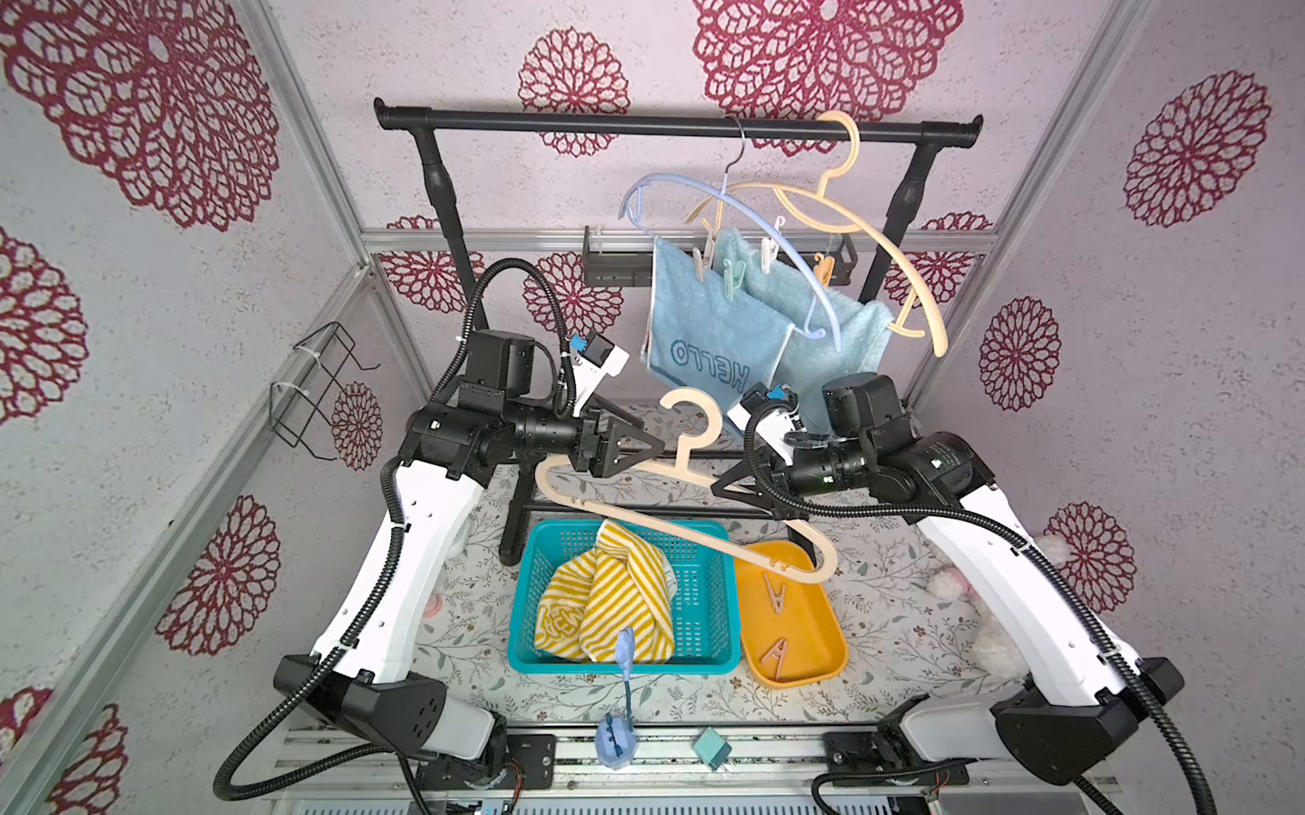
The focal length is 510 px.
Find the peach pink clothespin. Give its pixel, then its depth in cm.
(777, 600), 90.3 cm
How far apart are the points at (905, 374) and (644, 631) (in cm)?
88.6
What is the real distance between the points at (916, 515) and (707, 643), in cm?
50.2
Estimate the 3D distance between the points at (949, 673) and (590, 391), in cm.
76.8
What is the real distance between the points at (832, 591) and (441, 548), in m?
0.732
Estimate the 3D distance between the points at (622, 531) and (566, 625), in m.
0.187
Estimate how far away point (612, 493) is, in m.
1.072
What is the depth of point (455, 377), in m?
0.512
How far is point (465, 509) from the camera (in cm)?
39.8
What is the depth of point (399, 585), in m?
0.417
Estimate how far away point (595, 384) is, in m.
0.553
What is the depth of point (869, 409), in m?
0.497
